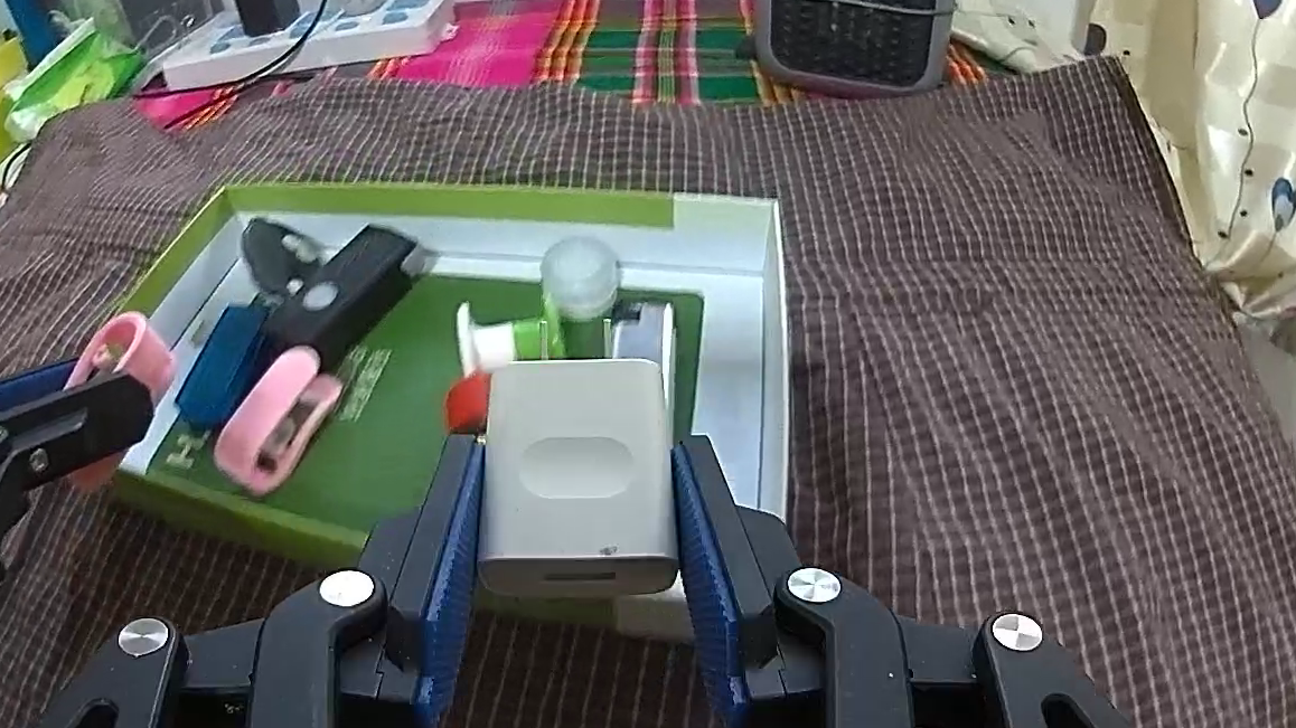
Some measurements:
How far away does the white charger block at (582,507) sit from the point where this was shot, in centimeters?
The camera is 10.5 centimeters from the white charger block at (582,507).
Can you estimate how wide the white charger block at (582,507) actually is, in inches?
Around 1.2 inches across.
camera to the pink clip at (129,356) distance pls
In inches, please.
5.9 inches from the camera.
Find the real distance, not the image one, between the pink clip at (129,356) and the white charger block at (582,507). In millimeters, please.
Roughly 124 millimeters.
